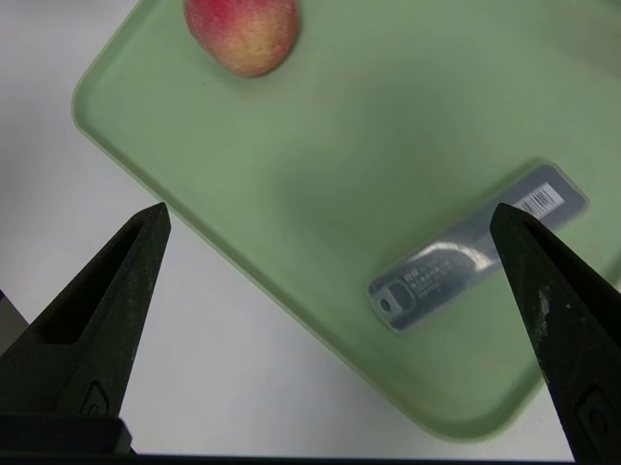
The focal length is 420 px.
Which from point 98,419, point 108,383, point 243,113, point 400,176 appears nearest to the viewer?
point 98,419

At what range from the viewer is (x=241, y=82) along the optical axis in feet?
1.002

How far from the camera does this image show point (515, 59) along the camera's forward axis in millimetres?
263

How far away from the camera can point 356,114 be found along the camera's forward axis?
0.280 metres

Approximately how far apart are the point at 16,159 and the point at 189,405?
0.256 metres

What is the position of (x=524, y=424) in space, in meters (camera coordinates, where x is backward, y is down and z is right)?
(-0.227, 0.103, 0.114)

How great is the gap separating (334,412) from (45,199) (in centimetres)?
27.8

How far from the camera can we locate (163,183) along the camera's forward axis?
0.304m

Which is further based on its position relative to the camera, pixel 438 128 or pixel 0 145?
pixel 0 145

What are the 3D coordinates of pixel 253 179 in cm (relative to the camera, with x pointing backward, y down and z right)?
(-28.8, -3.7, -3.9)

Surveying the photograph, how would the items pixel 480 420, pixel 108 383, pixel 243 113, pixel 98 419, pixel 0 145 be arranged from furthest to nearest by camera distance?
pixel 0 145 > pixel 243 113 > pixel 480 420 > pixel 108 383 > pixel 98 419

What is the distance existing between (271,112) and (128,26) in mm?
151

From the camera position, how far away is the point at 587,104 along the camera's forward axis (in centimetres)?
24.9

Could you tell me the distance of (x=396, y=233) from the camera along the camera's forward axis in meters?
0.260

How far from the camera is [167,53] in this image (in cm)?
32.6

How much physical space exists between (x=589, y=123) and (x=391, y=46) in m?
0.128

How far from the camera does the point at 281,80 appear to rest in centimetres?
29.8

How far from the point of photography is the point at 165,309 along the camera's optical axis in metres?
0.287

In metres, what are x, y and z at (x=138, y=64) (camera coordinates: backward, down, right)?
(-0.331, -0.135, -0.138)

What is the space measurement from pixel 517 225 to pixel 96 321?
0.097m

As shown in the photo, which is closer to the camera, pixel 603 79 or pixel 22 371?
pixel 22 371

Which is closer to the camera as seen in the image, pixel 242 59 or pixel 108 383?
pixel 108 383

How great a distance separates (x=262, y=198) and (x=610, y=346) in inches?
9.11
